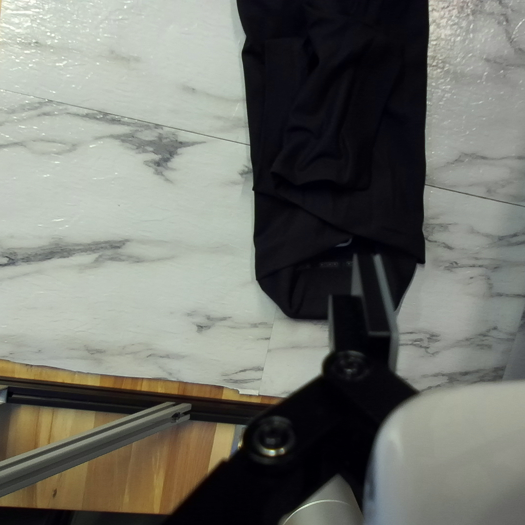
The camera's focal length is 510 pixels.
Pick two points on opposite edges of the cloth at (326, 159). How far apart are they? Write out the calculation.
True size ≈ 18.5 cm
Edges: (252, 159), (424, 159)
Size in the image = 424 − 252 = 172 px
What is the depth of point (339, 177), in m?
0.502
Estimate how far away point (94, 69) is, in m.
0.487
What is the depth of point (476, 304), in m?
0.624
